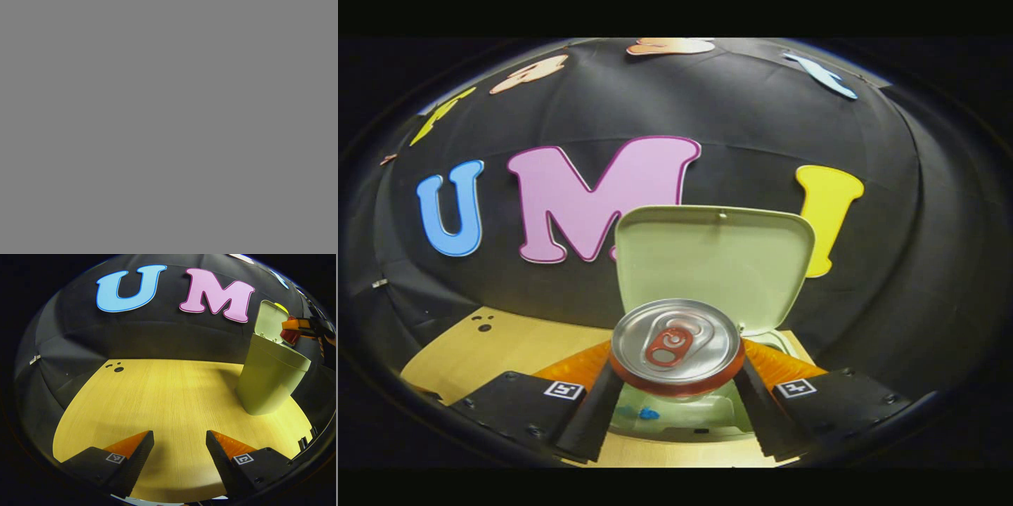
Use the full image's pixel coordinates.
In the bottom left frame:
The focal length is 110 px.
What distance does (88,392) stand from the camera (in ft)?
1.351

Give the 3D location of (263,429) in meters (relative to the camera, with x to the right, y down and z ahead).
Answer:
(0.317, 0.197, 0.247)

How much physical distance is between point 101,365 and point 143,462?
0.739m

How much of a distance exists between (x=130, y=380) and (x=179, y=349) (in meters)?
0.312

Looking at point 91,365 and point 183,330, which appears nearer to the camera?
point 183,330

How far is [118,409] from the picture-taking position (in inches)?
13.82

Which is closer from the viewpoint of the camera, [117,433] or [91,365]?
[117,433]

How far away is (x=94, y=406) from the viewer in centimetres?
34.9

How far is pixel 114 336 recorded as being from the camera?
523 mm

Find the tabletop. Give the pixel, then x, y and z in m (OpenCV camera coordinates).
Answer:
(167, 394), at (-0.003, 0.060, 0.426)

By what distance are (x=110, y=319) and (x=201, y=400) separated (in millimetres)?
598

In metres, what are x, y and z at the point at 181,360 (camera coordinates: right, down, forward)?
(0.078, -0.138, 0.684)

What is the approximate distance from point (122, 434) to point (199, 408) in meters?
0.268

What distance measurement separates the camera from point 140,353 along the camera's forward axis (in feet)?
2.038

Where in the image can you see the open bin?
(268, 380)

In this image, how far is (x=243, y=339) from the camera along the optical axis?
0.491m

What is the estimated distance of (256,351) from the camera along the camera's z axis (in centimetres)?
27.6

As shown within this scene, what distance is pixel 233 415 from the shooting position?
32.5cm

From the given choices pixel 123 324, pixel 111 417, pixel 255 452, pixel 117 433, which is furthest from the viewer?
pixel 123 324
